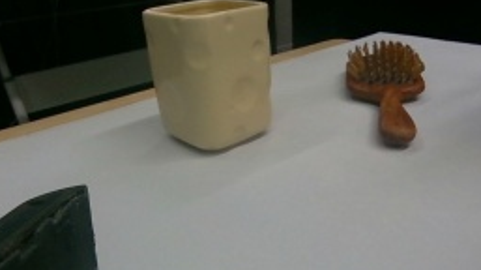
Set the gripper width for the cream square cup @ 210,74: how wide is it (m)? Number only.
0.098
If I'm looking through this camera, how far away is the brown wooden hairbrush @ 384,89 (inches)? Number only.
16.3
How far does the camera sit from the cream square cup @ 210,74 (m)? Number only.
0.306
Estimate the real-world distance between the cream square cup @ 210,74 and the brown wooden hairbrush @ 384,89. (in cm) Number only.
19.9
